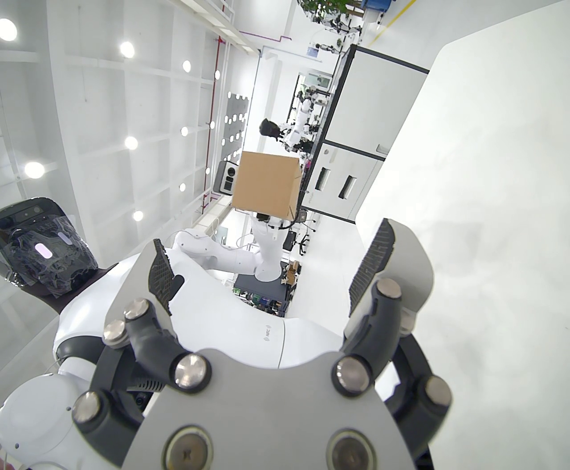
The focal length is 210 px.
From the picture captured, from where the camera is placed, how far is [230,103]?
6337 mm

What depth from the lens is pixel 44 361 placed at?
10.142ft

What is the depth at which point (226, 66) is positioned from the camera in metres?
5.925

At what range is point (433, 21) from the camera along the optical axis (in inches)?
68.13

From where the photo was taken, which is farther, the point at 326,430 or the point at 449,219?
the point at 449,219

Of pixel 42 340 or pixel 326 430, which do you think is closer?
pixel 326 430

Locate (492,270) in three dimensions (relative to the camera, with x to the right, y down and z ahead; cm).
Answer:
(29.9, 6.2, 26.6)

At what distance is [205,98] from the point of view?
5.731 m

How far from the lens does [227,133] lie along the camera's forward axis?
255.89 inches

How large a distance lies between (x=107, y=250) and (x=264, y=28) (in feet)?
21.971

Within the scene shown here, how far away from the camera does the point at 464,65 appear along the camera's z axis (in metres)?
0.425

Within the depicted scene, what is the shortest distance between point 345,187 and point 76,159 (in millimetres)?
4065

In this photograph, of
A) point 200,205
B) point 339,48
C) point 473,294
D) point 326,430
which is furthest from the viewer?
point 200,205

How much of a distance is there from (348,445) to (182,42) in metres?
6.151

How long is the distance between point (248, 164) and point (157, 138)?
5.186 meters

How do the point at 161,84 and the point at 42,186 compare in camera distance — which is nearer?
the point at 42,186

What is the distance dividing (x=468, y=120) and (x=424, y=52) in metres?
2.235

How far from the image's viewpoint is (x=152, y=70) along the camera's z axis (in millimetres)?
3881

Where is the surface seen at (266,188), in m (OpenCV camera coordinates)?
(-0.011, -0.048, 0.283)

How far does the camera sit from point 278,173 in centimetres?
28.3

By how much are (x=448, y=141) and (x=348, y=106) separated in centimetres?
58.6

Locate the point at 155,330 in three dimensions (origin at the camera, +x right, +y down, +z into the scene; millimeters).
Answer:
(-39, 35, 70)

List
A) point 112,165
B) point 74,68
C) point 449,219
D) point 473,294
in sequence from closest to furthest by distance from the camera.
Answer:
1. point 473,294
2. point 449,219
3. point 74,68
4. point 112,165
